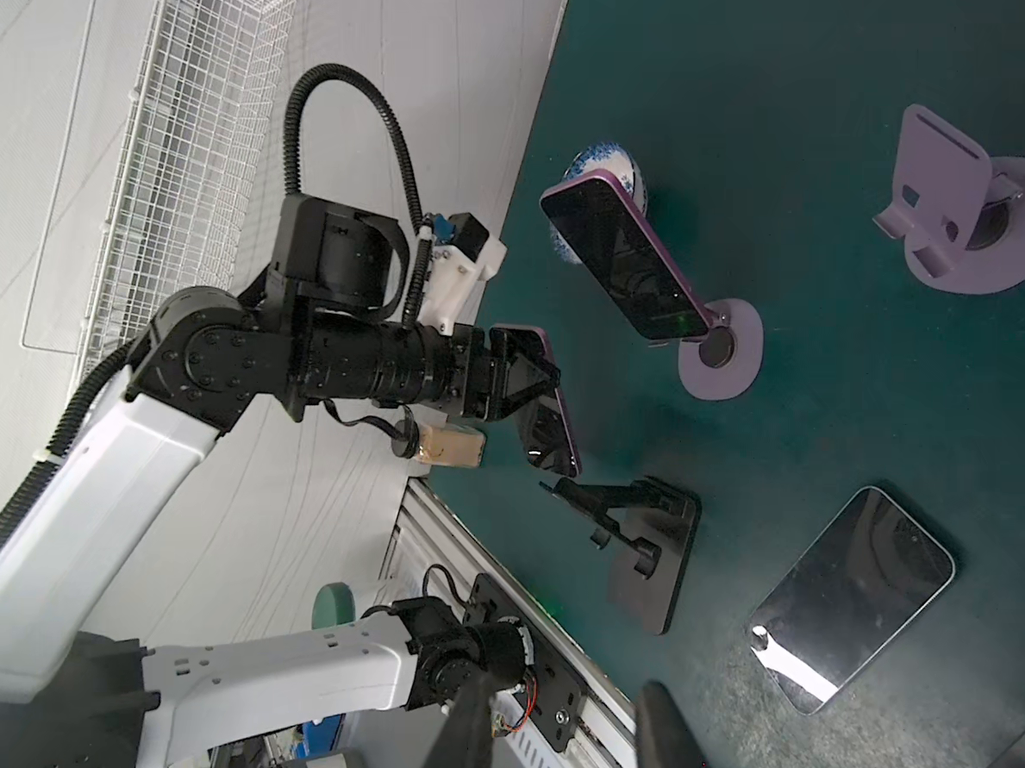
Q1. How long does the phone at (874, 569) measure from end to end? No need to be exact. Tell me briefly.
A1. Looks like 14 cm.

